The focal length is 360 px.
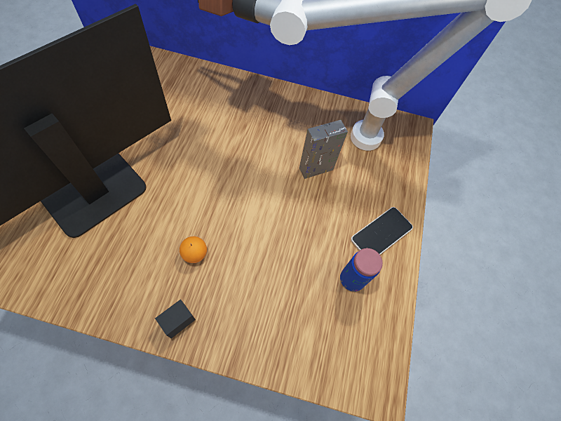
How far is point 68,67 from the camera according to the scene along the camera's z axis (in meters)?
0.65

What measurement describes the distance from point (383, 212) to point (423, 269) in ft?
2.52

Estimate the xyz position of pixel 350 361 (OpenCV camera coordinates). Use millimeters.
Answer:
(154, 329, 793)

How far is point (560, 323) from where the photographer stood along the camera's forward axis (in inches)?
60.15

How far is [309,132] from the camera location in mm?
850

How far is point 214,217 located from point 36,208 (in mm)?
438

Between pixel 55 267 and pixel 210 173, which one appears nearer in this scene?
pixel 55 267

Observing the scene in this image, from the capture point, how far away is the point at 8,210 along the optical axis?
2.523 ft

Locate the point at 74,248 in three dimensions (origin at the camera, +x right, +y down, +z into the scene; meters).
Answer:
(-0.486, 0.090, 0.857)

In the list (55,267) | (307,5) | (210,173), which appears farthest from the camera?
(210,173)

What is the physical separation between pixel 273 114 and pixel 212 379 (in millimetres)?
971

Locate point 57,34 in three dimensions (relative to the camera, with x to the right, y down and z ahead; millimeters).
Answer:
(-1262, -997, 2049)

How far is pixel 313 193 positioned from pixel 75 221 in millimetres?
597

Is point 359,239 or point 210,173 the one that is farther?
point 210,173

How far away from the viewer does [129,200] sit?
0.91m

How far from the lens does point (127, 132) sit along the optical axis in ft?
2.82

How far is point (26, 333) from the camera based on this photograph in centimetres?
135.6

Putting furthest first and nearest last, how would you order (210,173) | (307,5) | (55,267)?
(210,173), (55,267), (307,5)

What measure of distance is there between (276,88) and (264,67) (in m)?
0.07

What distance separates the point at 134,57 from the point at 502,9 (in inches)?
27.13

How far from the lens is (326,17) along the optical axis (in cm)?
67.6

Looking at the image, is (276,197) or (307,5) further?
(276,197)

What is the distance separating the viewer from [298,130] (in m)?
1.06
